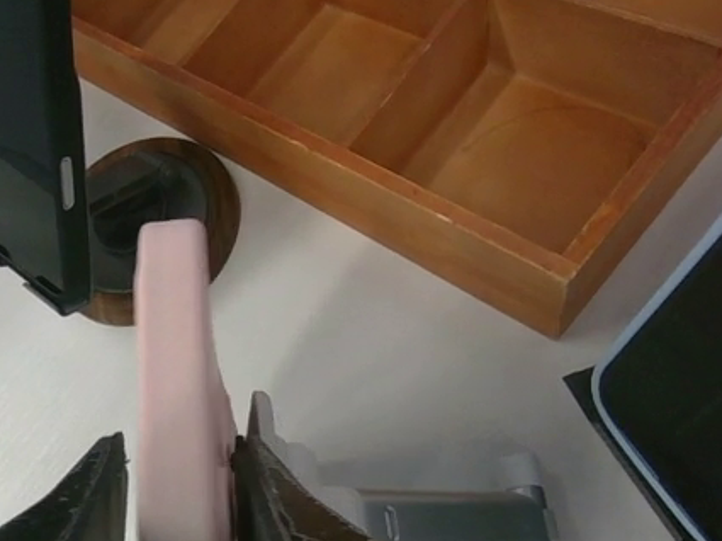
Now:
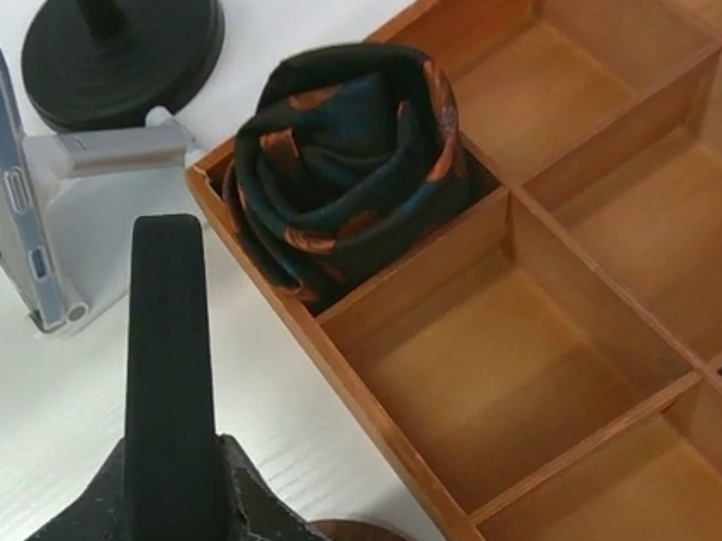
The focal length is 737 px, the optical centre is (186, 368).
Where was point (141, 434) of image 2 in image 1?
on the gripper
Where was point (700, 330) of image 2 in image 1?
out of view
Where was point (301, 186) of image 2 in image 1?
out of view
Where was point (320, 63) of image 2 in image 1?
out of view
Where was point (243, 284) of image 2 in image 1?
hidden
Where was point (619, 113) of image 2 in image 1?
out of view
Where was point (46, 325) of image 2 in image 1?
out of view
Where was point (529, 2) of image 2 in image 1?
out of view
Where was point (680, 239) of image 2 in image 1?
out of view
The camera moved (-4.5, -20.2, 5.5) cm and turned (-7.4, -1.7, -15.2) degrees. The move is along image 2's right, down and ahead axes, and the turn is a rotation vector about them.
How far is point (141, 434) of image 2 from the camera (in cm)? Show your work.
Same point in image 1: it moves with the camera, so can't triangulate
Depth ≈ 10.7 cm
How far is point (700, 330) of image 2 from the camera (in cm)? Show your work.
Same point in image 1: out of view, so can't triangulate
Depth ≈ 25.9 cm
